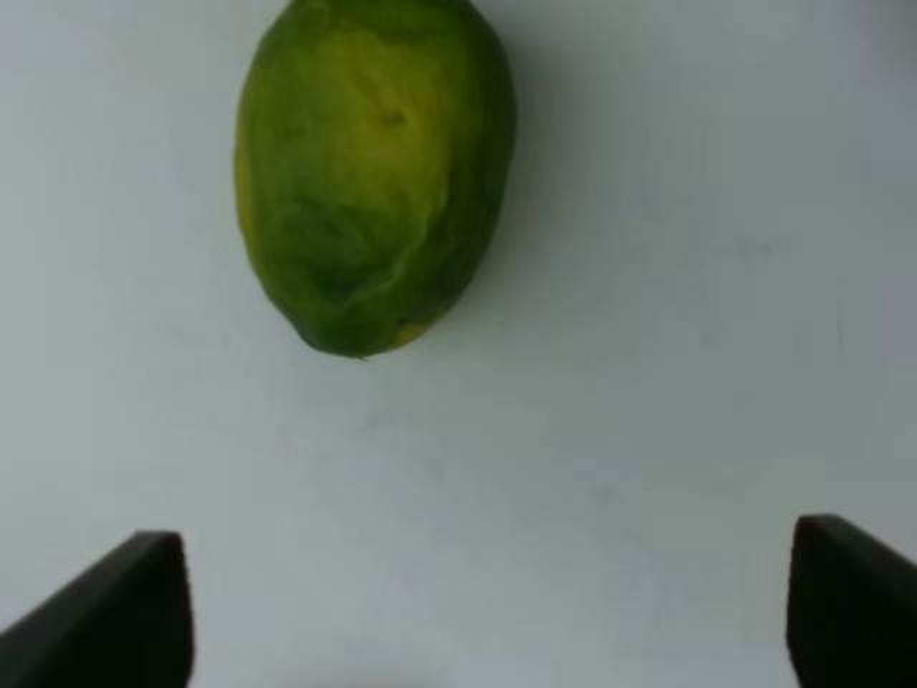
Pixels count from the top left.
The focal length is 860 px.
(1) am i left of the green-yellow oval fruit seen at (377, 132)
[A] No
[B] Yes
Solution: [A]
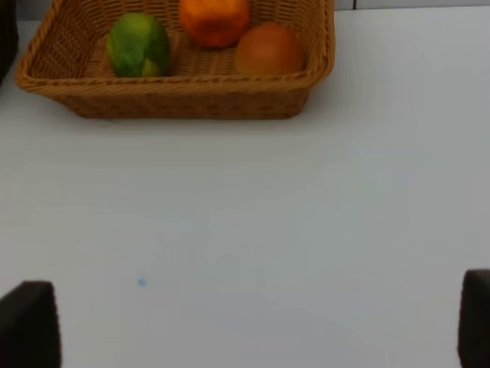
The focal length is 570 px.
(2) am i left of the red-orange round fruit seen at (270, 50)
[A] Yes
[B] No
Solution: [A]
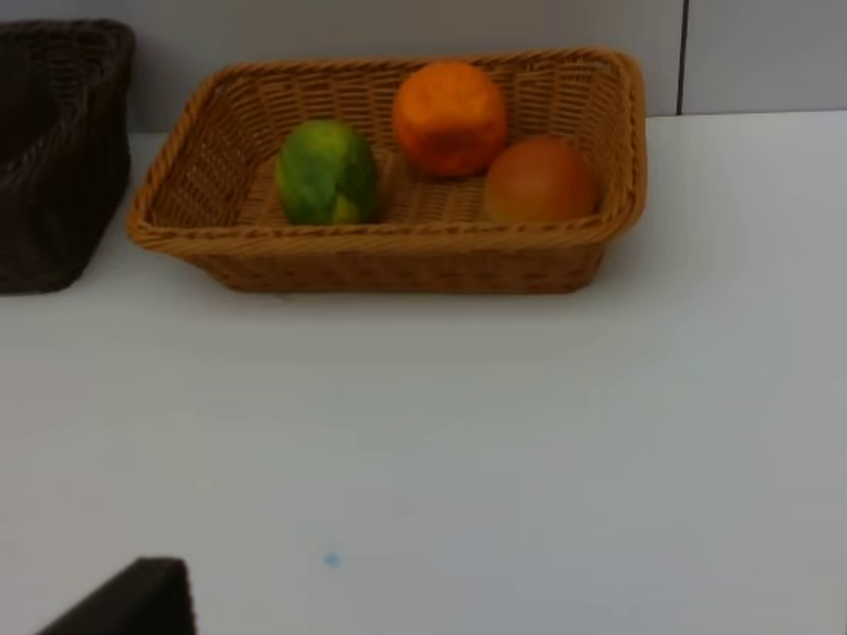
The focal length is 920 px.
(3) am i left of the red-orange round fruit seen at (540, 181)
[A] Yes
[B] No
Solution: [A]
